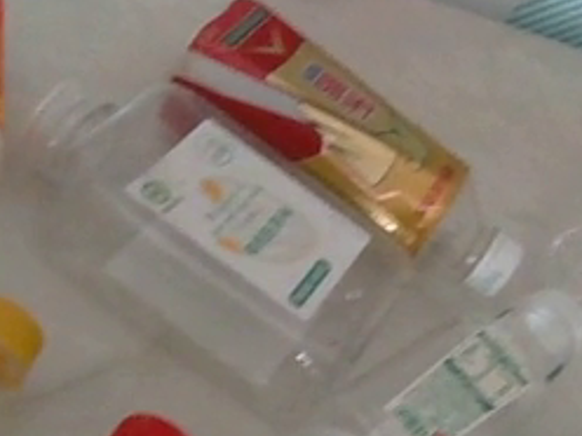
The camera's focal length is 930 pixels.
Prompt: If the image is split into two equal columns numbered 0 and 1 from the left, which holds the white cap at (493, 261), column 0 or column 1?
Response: Column 1.

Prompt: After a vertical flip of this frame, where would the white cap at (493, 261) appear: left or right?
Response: Right.

